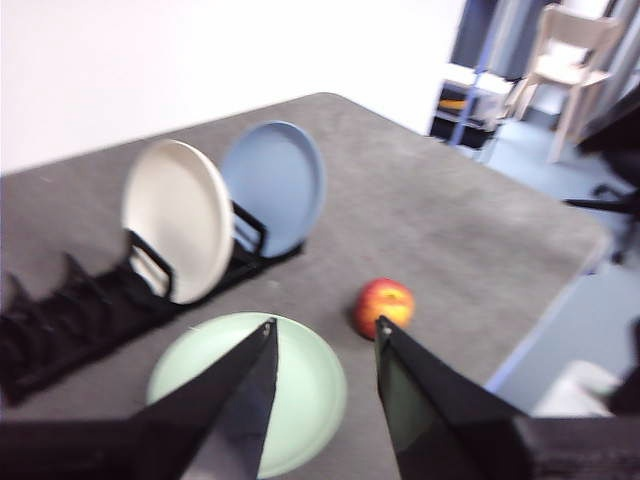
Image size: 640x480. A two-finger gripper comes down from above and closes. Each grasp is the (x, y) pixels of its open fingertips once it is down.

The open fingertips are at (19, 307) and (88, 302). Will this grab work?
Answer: No

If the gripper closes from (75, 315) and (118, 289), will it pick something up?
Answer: Yes

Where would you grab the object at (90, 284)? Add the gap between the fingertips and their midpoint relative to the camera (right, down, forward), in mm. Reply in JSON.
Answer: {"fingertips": [[59, 298], [119, 293]], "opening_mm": 62, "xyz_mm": [-274, 64, 528]}

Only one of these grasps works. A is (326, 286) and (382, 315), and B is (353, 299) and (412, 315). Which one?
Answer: B

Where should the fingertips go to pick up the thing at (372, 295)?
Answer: [[350, 299], [415, 321]]

